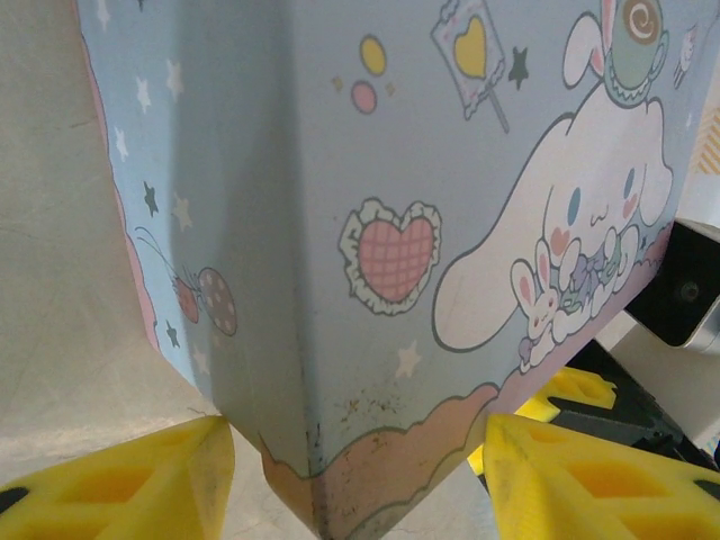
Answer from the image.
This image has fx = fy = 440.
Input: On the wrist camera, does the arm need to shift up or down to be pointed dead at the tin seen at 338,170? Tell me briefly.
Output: Go up.
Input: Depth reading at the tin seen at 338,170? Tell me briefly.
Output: Somewhere near 5.3 centimeters.
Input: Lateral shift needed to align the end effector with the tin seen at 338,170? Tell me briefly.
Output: Should be 0.3 centimeters left.
